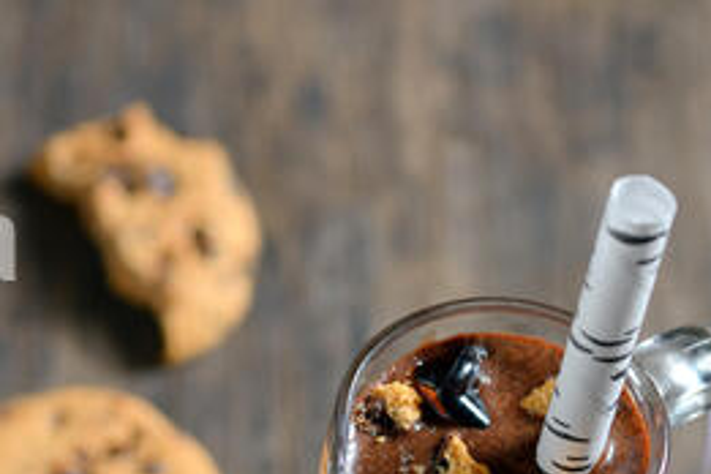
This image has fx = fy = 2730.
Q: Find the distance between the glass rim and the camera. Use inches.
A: 20.3 in.
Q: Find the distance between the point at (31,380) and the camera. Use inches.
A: 25.9 in.
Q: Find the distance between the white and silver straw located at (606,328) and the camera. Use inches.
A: 18.3 in.
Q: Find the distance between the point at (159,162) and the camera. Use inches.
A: 26.7 in.
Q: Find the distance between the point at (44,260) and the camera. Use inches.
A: 26.6 in.
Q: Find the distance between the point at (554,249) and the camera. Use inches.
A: 27.0 in.
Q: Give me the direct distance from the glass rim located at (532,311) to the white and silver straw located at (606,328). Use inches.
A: 2.0 in.
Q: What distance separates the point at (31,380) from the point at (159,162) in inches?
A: 2.6 in.
